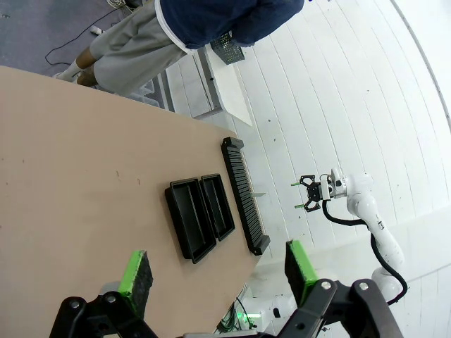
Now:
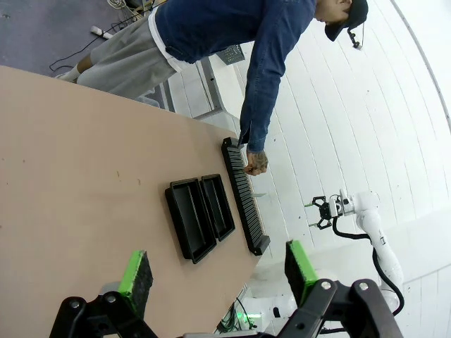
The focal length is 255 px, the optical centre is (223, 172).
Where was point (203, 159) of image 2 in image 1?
[203, 159]
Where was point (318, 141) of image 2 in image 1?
[318, 141]
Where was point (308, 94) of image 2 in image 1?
[308, 93]
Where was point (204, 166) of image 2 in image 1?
[204, 166]
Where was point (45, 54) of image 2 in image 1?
[45, 54]
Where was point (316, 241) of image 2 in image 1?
[315, 240]
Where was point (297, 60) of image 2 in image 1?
[297, 60]
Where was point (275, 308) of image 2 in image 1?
[275, 308]
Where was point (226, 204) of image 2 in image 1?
[226, 204]
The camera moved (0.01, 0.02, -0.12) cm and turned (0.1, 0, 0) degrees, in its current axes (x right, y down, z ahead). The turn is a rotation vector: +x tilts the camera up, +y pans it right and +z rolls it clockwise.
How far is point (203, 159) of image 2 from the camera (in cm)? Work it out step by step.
Match in image 1: (203, 159)
Lens distortion: small
With the camera's turn undone = (203, 159) rotated by (-0.1, 0, 0) degrees = (203, 159)
Disparity in x = 203 - 203 = 0 px, too small to triangulate
Depth by eye: about 80.2 cm
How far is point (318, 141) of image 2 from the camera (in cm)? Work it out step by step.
Match in image 1: (318, 141)
Lens distortion: small
With the camera's turn undone = (318, 141) rotated by (-0.1, 0, 0) degrees = (318, 141)
Disparity in x = 318 - 318 = 0 px, too small to triangulate
Depth by eye: about 193.3 cm
